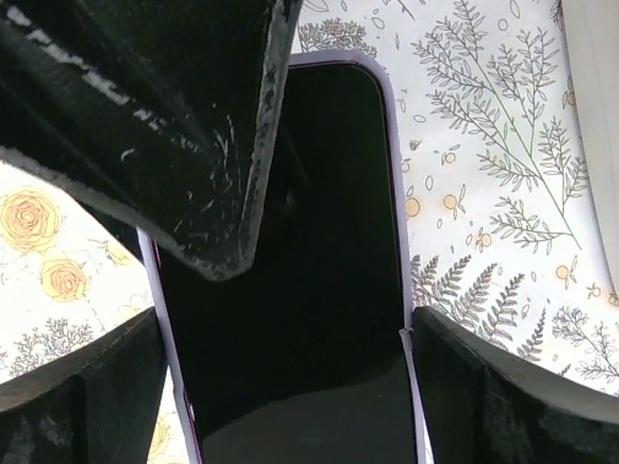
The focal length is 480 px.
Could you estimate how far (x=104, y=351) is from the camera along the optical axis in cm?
10.1

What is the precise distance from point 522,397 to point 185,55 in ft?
0.255

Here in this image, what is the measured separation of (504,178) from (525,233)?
38 mm

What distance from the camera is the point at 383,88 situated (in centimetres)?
13.3

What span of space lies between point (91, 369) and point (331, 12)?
0.250 metres

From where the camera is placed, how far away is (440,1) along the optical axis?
287mm

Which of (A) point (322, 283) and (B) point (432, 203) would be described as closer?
(A) point (322, 283)

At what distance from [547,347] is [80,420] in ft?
1.006

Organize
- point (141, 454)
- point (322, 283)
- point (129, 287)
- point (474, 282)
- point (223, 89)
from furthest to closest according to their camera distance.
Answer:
point (474, 282) → point (129, 287) → point (322, 283) → point (141, 454) → point (223, 89)

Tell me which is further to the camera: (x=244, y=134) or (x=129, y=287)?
(x=129, y=287)

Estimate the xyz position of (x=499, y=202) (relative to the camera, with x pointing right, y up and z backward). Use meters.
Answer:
(0.117, 0.018, -0.302)

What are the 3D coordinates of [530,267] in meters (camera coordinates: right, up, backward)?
(0.140, -0.023, -0.308)

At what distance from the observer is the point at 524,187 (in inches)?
11.91

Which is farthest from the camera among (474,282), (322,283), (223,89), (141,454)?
(474,282)

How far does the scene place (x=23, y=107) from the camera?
7.8 cm

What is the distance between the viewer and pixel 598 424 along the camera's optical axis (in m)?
0.058

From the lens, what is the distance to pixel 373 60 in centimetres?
13.2

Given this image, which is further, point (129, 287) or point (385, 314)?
point (129, 287)

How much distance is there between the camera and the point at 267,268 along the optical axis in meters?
0.134

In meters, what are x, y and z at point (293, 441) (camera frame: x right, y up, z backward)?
(-0.005, -0.065, -0.145)

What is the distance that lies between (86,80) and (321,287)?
84mm

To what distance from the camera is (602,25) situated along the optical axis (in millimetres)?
248

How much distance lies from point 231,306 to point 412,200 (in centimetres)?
18.8
